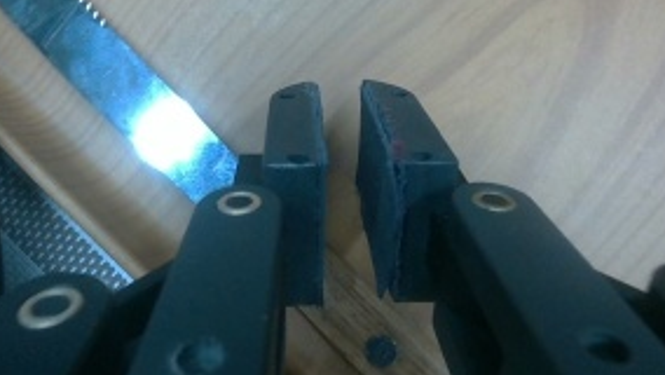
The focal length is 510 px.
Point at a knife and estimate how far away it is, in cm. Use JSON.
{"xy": [90, 57], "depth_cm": 14.4}
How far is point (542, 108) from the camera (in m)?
0.139
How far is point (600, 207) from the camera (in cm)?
13.7
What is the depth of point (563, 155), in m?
0.138
